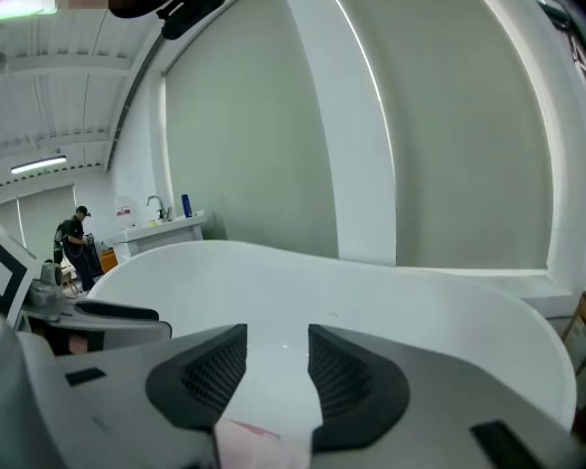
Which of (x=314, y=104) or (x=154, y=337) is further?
(x=314, y=104)

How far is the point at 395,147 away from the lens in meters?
0.59

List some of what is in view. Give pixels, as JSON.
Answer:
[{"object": "cloth", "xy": [254, 466]}]

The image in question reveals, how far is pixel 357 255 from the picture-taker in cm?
60.7

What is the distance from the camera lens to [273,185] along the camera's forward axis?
88.0 cm

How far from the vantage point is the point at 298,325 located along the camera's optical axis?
660 mm

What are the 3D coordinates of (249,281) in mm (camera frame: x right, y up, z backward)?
(-196, -217, -741)

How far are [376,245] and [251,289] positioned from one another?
21.76 inches

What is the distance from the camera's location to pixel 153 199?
1377mm

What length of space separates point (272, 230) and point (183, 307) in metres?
0.61

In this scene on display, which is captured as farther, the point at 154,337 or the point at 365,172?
the point at 365,172

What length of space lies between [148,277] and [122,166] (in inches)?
117.97

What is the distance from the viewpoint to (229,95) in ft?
2.85

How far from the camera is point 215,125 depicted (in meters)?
0.98

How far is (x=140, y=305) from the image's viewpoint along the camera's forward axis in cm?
48.3

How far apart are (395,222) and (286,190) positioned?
20.65 inches

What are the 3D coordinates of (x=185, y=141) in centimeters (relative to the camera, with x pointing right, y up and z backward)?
(-90.7, 81.9, -118.3)

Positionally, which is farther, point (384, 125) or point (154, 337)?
point (384, 125)
